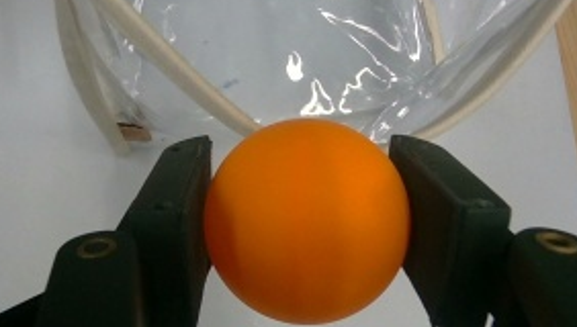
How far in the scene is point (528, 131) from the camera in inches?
13.23

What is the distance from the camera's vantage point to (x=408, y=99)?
1.099 feet

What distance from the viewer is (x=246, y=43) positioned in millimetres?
334

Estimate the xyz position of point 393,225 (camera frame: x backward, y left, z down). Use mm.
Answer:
(-88, -21, 12)

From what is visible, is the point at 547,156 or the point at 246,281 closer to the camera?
the point at 246,281

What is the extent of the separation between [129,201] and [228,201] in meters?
0.251

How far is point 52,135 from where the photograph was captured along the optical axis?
1.048 feet

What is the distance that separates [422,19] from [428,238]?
291 mm

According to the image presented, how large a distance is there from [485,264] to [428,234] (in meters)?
0.012

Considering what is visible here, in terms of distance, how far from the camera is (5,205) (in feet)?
1.024

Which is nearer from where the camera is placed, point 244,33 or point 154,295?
point 154,295

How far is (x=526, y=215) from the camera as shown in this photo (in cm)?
33.0

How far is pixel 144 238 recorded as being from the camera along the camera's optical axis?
7.5cm

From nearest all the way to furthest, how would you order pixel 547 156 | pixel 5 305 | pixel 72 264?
pixel 72 264
pixel 5 305
pixel 547 156

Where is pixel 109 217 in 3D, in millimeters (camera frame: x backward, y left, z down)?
(-315, 130, 39)

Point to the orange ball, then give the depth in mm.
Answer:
(305, 217), 83 mm

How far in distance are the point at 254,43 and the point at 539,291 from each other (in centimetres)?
29.8

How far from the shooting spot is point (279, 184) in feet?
0.282
